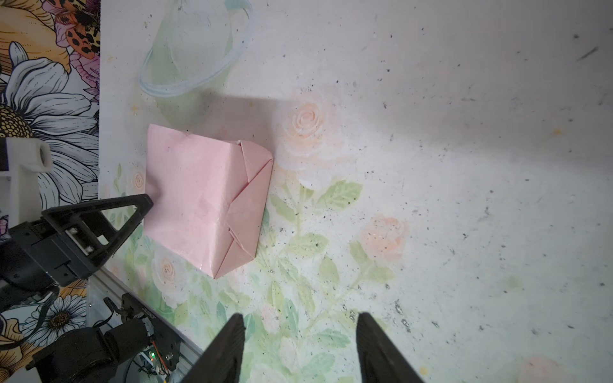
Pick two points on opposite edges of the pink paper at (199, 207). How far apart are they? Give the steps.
True size: about 13.4 cm
Opposite edges: (190, 262), (212, 139)
Size in the image = sqrt((212 - 190)^2 + (262 - 139)^2) = 125 px
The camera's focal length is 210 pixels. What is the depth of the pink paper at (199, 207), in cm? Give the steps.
Depth = focal length * true size / size in the image = 210 * 13.4 / 125 = 22.5 cm
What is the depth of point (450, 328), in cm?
20.1
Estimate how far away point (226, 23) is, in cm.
30.0
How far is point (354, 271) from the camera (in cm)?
24.0
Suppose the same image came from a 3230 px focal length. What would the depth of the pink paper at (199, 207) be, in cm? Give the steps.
Depth = focal length * true size / size in the image = 3230 * 13.4 / 125 = 346.3 cm
